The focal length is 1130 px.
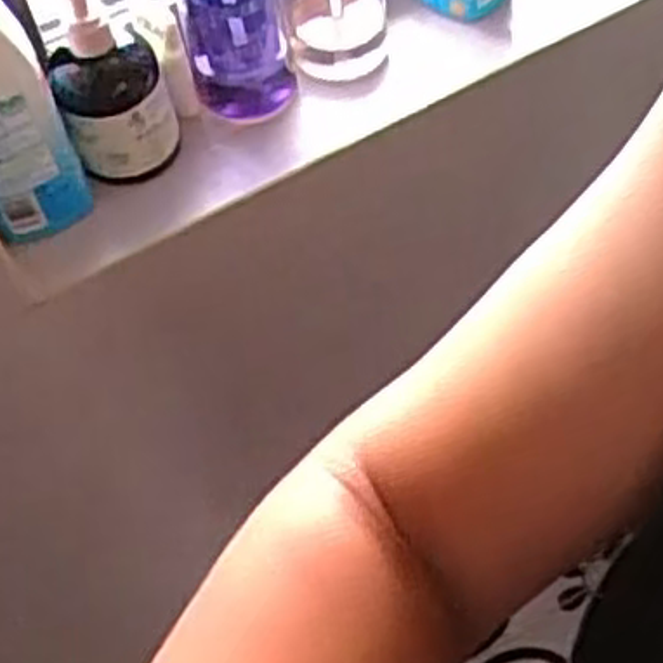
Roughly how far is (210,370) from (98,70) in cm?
28.3

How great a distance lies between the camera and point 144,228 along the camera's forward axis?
712 mm

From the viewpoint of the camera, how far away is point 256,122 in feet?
2.483

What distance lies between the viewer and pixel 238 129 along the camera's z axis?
2.479ft

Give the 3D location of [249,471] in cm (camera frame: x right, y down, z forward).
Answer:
(-7.2, 12.3, 102.0)

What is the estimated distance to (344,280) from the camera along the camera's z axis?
2.899 ft

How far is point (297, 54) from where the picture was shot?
769mm

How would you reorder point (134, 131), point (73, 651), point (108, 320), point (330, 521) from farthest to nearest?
point (73, 651) → point (108, 320) → point (134, 131) → point (330, 521)

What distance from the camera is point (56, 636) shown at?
1020 mm

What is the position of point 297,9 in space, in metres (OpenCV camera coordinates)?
(-0.024, -0.227, 0.783)

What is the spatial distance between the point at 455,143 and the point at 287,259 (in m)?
0.147

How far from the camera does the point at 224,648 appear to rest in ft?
1.171

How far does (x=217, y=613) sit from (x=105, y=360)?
1.508 ft

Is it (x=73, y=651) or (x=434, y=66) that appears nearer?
(x=434, y=66)

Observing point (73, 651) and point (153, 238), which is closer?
point (153, 238)

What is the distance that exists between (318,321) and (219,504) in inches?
8.59

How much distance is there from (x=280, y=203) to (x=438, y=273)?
0.236 m

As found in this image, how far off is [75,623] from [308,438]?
0.256 m

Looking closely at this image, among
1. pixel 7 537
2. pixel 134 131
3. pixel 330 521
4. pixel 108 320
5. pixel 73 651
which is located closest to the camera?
pixel 330 521

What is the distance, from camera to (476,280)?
0.973 m

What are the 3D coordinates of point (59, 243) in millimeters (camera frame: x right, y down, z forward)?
(-168, -55, 710)

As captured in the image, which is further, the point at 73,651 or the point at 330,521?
the point at 73,651

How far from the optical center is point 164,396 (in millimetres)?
876
